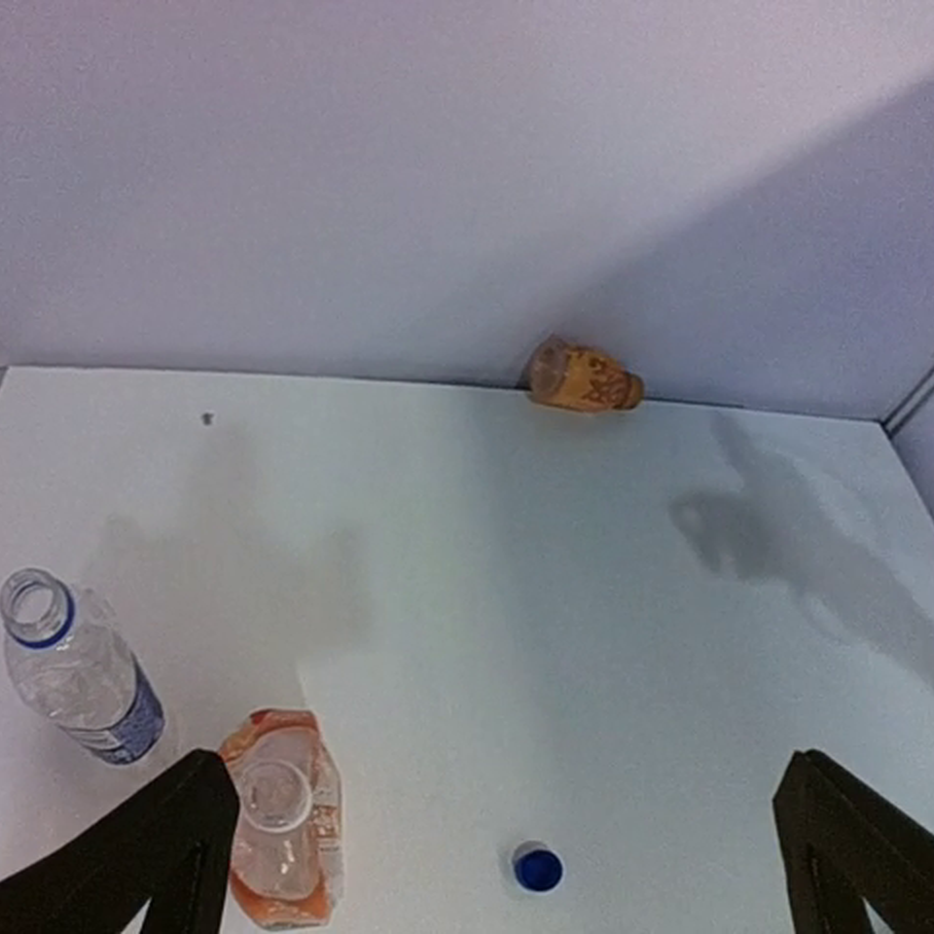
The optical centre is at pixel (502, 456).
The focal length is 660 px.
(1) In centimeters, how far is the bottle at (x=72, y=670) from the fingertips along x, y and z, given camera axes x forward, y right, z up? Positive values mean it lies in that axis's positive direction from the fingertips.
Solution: (13.2, -17.8, -3.6)
